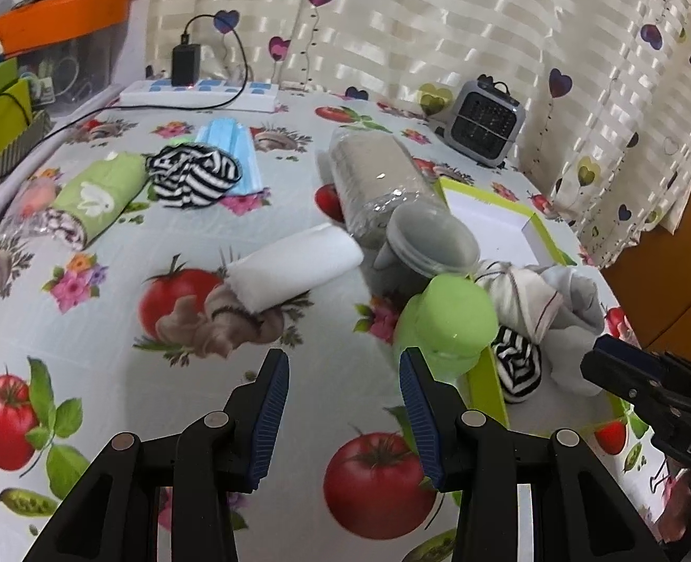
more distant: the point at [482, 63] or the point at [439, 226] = point at [482, 63]
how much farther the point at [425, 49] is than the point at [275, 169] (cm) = 14.9
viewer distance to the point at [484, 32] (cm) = 44.0
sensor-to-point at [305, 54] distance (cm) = 47.1
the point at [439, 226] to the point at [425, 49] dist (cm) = 46.5
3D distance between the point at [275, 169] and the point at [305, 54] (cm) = 31.9
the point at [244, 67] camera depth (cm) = 47.3
